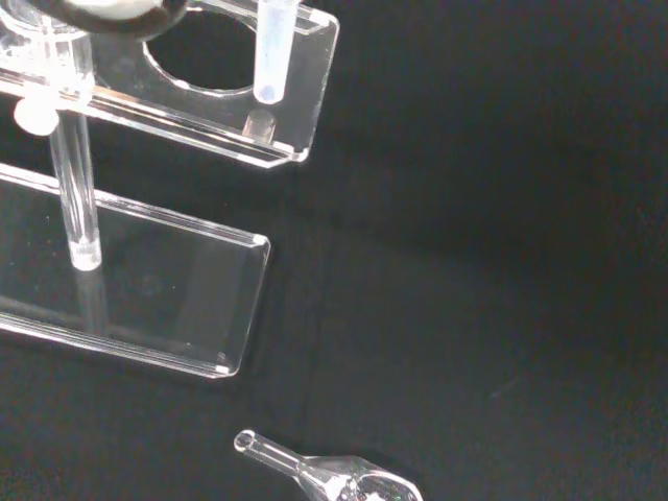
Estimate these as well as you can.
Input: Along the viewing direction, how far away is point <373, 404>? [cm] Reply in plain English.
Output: 37.5 cm, roughly.
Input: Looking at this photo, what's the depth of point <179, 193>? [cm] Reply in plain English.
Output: Maybe 41.6 cm.
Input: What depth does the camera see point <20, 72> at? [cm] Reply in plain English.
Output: The depth is 20.6 cm.
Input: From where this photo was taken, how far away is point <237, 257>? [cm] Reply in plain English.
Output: It's about 40.0 cm away.
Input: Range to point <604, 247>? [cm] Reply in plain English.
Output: Somewhere near 49.0 cm.
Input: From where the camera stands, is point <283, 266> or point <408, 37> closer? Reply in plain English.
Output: Point <283, 266> is the nearer one.
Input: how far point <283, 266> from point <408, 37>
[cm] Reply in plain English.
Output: The distance is about 26.8 cm.
